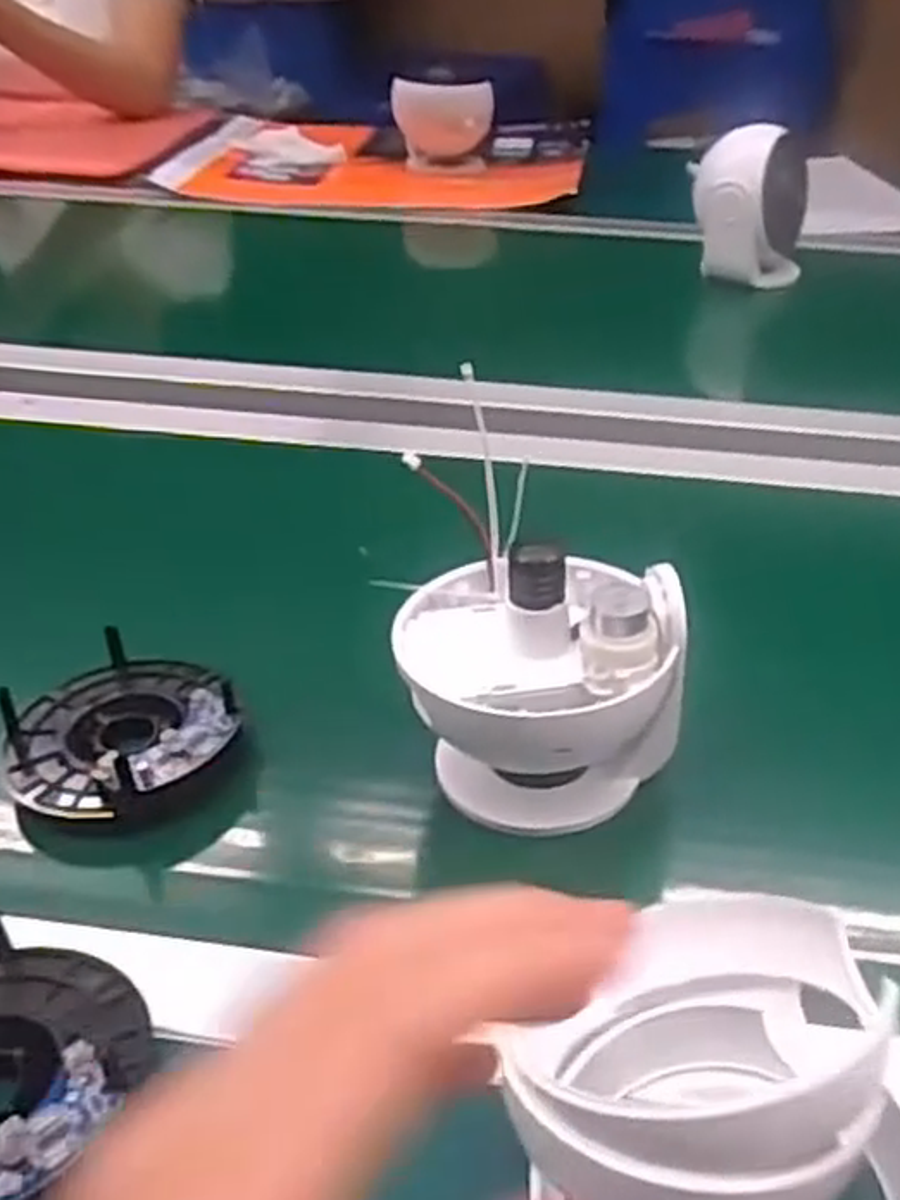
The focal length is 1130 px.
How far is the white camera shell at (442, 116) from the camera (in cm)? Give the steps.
Endpoints: (390, 108), (495, 108)
True span ~ 12.1 cm
Span in pixels = 495 - 390 = 105 px
Distance from the camera = focal length * true span / span in pixels = 1130 * 12.1 / 105 = 130.2 cm
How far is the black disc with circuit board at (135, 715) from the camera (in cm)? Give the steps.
Endpoints: (2, 727), (244, 727)
True span ~ 10.9 cm
Span in pixels = 244 - 2 = 242 px
Distance from the camera = focal length * true span / span in pixels = 1130 * 10.9 / 242 = 50.9 cm
